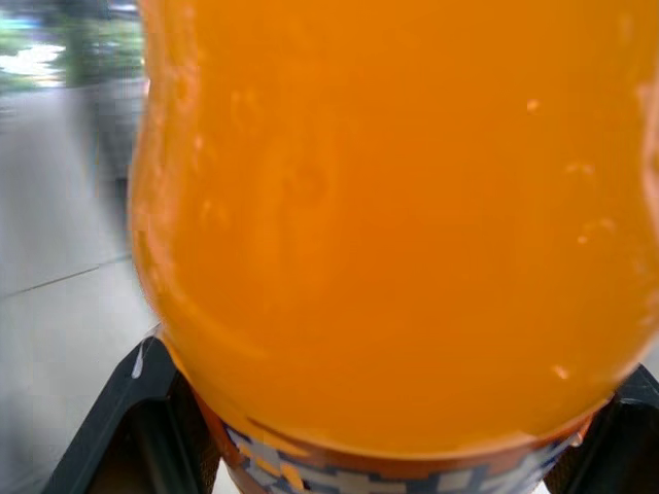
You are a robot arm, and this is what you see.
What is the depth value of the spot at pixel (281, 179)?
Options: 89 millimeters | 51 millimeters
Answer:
51 millimeters
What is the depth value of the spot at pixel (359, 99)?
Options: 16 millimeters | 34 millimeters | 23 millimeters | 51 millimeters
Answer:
51 millimeters
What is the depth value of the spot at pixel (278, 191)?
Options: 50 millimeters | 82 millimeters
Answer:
50 millimeters
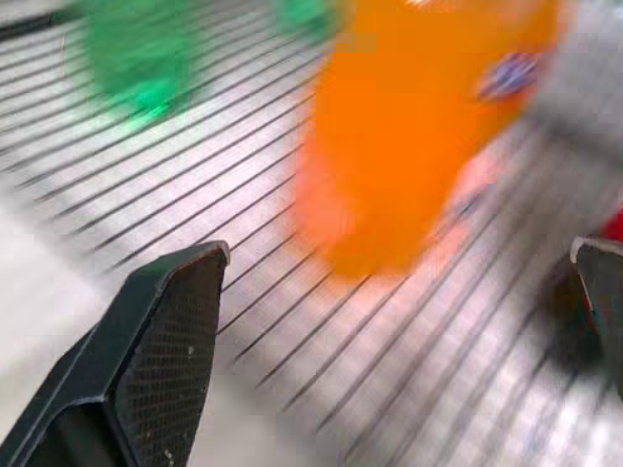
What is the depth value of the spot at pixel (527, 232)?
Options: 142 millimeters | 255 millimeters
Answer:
255 millimeters
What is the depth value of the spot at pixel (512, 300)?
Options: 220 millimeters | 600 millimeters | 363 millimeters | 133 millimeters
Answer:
220 millimeters
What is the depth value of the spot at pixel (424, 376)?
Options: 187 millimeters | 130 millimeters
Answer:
187 millimeters
